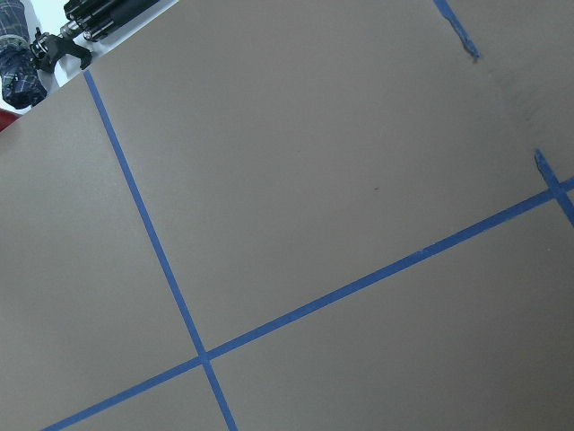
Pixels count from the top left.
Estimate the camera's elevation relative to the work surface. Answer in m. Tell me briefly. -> It's 0.438m up.
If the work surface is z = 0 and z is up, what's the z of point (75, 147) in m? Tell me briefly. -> Its height is 0.000m.
